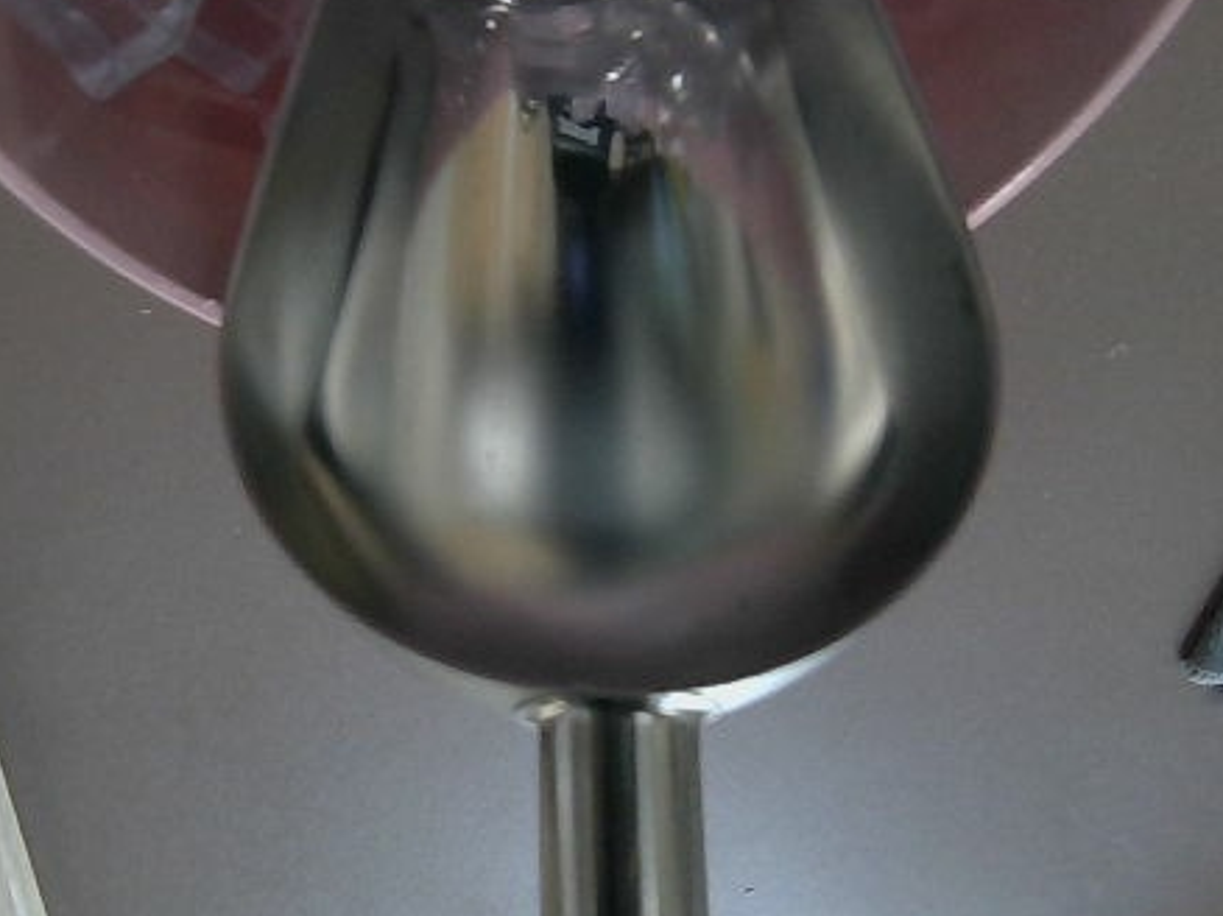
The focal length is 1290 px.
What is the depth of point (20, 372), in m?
0.294
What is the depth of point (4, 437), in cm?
30.2
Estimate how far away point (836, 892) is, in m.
0.450
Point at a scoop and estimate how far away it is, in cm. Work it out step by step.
Position in the image: (610, 342)
Edges: (261, 508), (961, 508)
Span in pixels = 961 − 261 = 700 px
True span ≈ 7.3 cm
Distance = focal length × true span ÷ span in pixels = 1290 × 7.3 ÷ 700 = 13.5 cm
